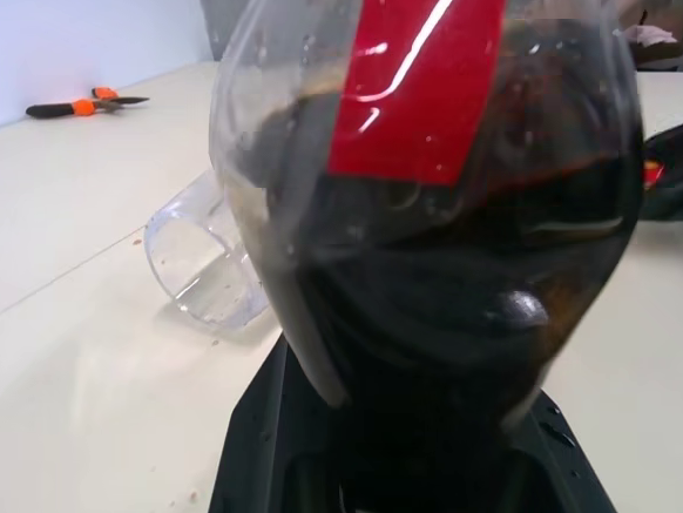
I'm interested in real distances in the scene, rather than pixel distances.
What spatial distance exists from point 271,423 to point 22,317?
0.239 m

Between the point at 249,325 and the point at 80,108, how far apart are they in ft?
1.716

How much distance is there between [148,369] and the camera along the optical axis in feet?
0.653

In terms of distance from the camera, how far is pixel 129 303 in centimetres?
24.4

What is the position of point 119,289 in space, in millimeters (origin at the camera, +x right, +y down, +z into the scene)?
(-125, 19, 257)

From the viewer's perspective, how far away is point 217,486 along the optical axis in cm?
5.5

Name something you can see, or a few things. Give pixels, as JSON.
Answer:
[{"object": "bottle", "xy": [431, 157]}, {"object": "dark brown drink", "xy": [431, 335]}]

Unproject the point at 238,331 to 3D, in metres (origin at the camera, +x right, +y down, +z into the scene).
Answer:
(-0.049, 0.036, 0.218)

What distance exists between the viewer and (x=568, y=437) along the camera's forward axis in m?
0.062

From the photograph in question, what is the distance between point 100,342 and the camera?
0.713 feet

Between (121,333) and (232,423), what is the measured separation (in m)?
0.185

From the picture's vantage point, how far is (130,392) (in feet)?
0.614

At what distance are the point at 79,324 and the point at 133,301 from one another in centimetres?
2.8

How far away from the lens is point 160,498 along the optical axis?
0.482 feet

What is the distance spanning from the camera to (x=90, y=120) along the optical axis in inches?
22.90
